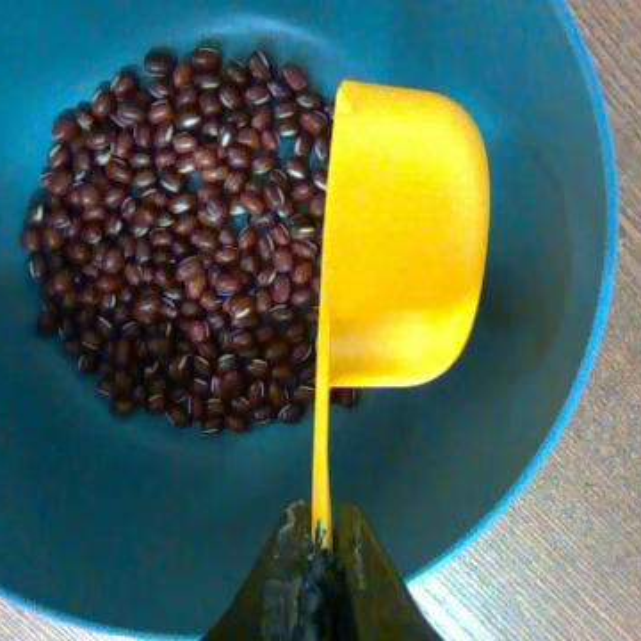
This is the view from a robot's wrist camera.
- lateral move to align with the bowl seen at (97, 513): 0.06 metres to the left
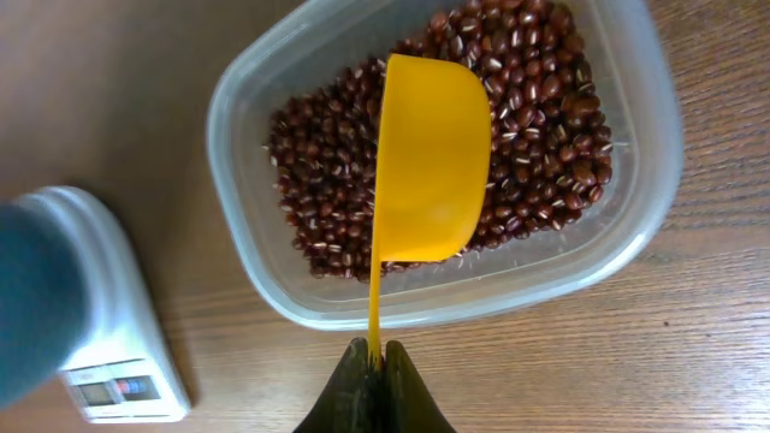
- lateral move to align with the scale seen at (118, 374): 0.23 metres to the left
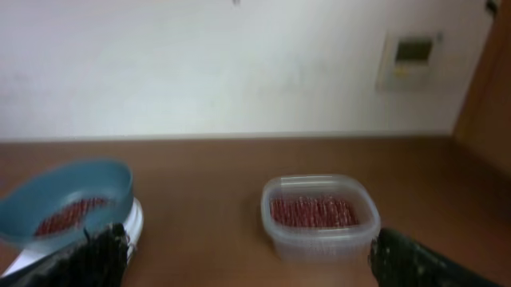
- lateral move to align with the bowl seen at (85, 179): 0.29 metres to the left
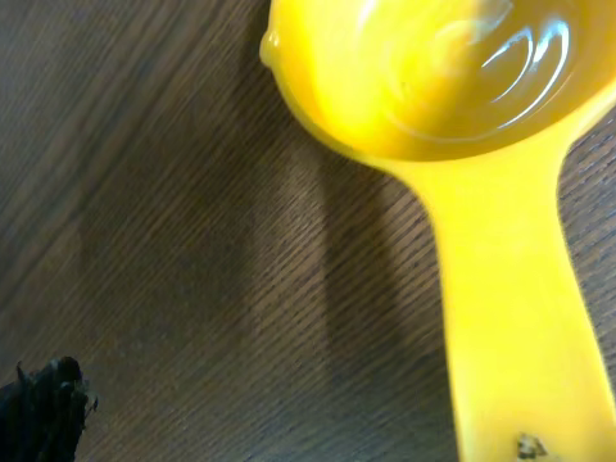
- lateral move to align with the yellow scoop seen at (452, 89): 0.04 metres to the right
